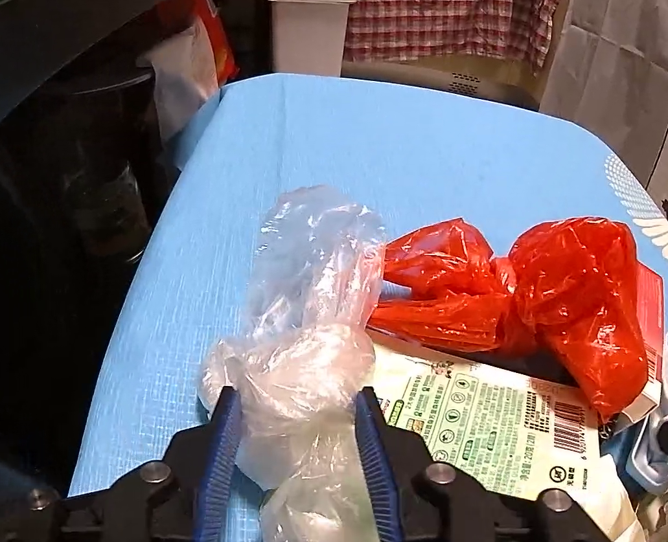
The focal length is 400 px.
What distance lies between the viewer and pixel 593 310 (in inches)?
5.38

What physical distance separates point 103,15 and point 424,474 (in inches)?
9.03

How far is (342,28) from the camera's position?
800 mm

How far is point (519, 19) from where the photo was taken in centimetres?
90.5

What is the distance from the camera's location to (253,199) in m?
0.247

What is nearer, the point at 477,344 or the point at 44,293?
the point at 477,344

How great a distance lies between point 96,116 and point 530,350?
43.4 centimetres

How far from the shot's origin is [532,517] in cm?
6.2

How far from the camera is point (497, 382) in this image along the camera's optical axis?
161mm

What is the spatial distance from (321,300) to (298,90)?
0.287 m

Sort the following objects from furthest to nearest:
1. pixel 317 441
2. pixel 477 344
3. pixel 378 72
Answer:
1. pixel 378 72
2. pixel 477 344
3. pixel 317 441

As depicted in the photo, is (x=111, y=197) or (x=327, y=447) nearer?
(x=327, y=447)

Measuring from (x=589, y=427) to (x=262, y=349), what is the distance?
14.0 cm

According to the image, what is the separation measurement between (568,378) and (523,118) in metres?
0.341

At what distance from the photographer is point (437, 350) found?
181mm

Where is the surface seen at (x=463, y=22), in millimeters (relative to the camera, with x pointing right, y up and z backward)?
(383, 712, -941)

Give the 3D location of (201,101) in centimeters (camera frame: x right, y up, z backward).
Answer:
(-16.8, 22.4, -46.8)

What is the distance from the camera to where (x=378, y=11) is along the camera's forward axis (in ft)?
3.023

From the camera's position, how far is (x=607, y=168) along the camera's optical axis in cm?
36.7

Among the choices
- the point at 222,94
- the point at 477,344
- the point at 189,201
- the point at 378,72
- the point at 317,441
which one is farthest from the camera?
the point at 378,72

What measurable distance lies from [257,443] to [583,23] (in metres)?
1.168

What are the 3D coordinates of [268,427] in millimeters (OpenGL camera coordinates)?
(-19, -46, -110)
